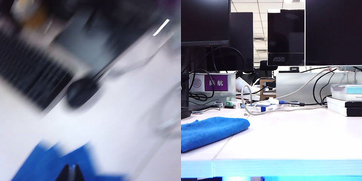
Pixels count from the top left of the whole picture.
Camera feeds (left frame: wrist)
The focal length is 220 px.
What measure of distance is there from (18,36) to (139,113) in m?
0.472

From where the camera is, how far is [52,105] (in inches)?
22.78

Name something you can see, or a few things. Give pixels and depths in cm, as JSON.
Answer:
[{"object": "rag", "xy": [36, 174], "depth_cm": 49.0}, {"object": "keyboard", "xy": [24, 69], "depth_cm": 63.3}]

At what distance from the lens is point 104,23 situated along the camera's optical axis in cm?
66.1

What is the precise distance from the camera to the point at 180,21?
54.9cm

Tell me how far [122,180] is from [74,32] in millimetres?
449

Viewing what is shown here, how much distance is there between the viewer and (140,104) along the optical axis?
0.511 m

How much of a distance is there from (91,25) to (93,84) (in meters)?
0.229

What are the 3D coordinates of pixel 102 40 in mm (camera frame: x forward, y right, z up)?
(631, 36, 146)

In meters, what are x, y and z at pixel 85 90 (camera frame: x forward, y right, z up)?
(0.536, -0.011, 0.001)

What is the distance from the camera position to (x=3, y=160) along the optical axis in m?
0.538

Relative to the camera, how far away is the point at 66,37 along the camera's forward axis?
0.681 m

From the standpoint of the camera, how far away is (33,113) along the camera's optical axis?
1.911 feet

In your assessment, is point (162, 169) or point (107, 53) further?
point (107, 53)

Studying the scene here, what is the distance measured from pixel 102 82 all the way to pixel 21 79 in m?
0.232

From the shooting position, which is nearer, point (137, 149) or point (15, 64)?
point (137, 149)

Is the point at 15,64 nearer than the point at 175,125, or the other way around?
the point at 175,125

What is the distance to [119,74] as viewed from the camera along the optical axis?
1.861ft
